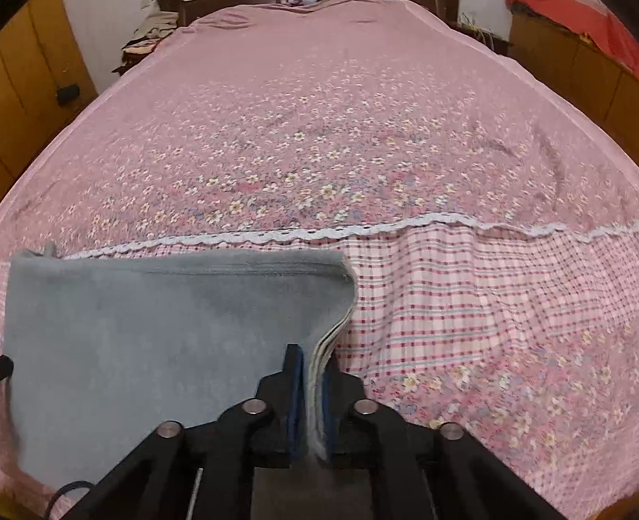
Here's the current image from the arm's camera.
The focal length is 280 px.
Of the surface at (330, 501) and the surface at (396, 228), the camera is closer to the surface at (330, 501).
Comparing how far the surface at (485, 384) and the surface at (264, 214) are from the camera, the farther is the surface at (264, 214).
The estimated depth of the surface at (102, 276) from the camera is 15.2 centimetres.
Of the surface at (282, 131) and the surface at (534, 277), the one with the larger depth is the surface at (282, 131).
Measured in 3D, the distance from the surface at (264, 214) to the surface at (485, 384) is 17.1 centimetres.
